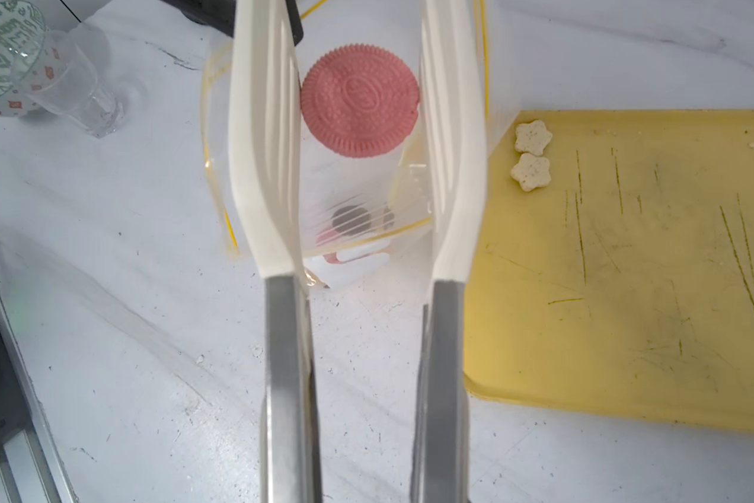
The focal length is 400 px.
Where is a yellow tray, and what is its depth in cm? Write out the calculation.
Pixel: (711, 282)
Endpoints: (702, 425), (734, 111)
Size in pixels = √((734 - 702)² + (425 - 111)²) = 316 px
Physical size ≈ 23.3 cm
Distance = focal length × physical size / size in pixels = 400 × 23.3 / 316 = 29.5 cm
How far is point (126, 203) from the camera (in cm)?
37.6
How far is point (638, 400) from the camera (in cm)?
27.2
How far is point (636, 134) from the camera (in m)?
0.33
